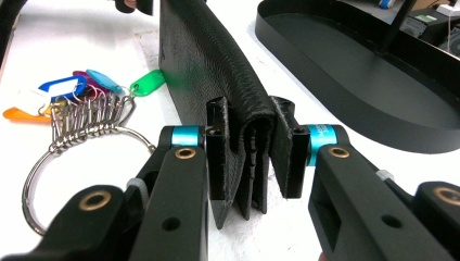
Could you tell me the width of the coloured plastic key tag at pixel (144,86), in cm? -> Approx. 1.8 centimetres.
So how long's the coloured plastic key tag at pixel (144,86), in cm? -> Approx. 3.4 centimetres.
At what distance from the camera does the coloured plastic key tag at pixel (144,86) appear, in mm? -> Approx. 223 millimetres.
